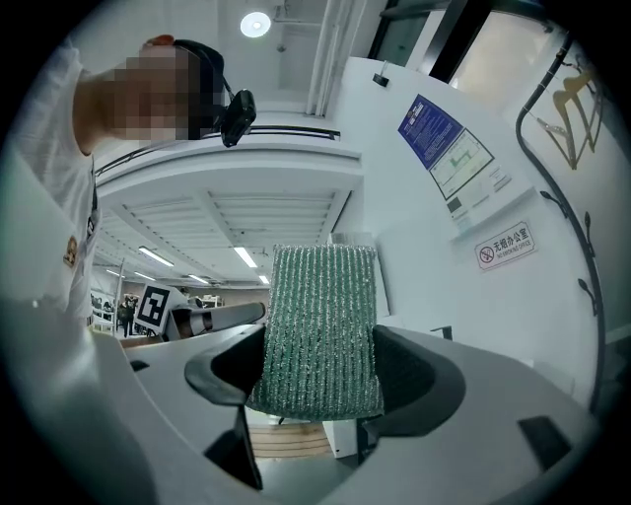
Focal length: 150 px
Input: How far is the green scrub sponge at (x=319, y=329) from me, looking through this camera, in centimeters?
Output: 9.6cm.
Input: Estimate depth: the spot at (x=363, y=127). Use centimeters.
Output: 137.8cm.
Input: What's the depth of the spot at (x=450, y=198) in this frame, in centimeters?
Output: 54.6cm.
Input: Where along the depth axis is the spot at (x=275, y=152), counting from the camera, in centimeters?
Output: 136.9cm.
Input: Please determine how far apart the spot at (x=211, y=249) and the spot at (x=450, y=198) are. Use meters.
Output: 3.868m.
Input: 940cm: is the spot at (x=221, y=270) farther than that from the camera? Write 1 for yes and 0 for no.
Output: 0
